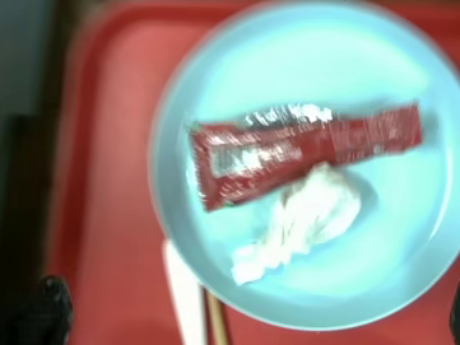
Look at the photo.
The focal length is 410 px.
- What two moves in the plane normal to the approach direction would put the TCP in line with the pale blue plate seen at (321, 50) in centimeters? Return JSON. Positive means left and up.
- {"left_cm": -3.4, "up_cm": 2.2}
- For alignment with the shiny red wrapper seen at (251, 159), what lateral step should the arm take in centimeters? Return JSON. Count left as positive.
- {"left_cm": 0.6}
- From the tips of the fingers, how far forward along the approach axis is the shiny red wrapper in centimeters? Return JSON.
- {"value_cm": 14.5}
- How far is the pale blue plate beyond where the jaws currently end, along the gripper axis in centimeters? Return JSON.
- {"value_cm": 16.7}
